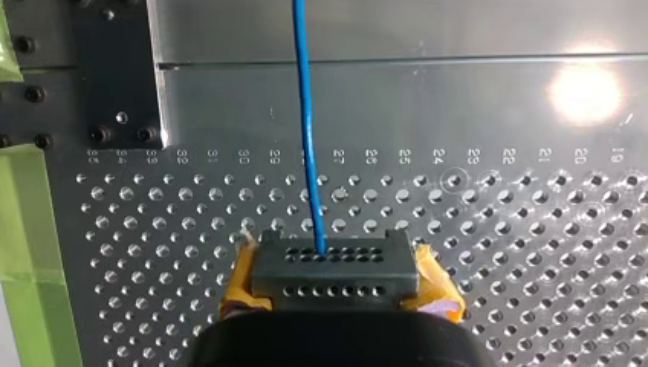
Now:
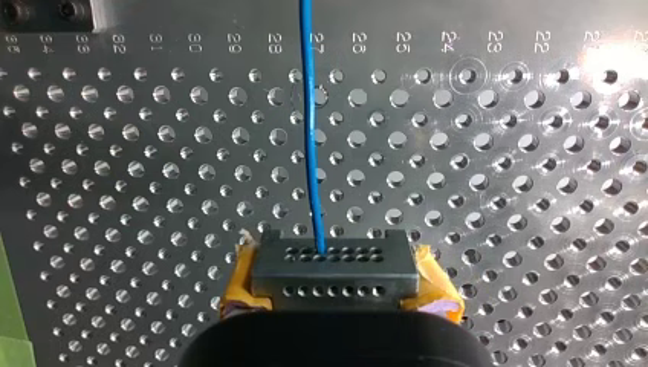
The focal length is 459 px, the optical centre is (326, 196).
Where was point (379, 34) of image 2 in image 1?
[387, 150]
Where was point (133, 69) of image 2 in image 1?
[193, 175]
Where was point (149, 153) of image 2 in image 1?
[202, 239]
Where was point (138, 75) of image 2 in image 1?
[197, 180]
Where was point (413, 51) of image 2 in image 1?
[412, 162]
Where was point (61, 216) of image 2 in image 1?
[125, 290]
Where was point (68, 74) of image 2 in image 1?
[138, 178]
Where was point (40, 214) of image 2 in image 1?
[107, 289]
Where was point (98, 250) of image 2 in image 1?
[155, 316]
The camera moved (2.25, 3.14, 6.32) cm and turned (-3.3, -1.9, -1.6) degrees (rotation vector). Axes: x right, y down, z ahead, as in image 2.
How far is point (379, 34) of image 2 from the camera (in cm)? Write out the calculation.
Match in image 1: (387, 150)
Lens distortion: small
Without the rotation = (387, 150) rotated by (3.3, 1.9, 1.6) degrees = (405, 125)
Shift in y = 125 - 34 = 91 px
Pixels from centre = 125 - 196 = -71 px
Depth = (focal length * move down - pixels from centre * move ahead) / shift = (459 * 3.14 - (-71) * 6.32) / 91 = (1441.26 - (-448.72)) / 91 = 1889.98 / 91 = 20.8 cm
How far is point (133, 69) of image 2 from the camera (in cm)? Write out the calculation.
Match in image 1: (193, 175)
Lens distortion: small
Without the rotation = (193, 175) rotated by (3.3, 1.9, 1.6) degrees = (210, 145)
Shift in x = 210 - 133 = 77 px
Pixels from centre = 210 - 326 = -116 px
Depth = (focal length * move right - pixels from centre * move ahead) / shift = (459 * 2.25 - (-116) * 6.32) / 77 = (1032.75 - (-733.12)) / 77 = 1765.87 / 77 = 22.9 cm
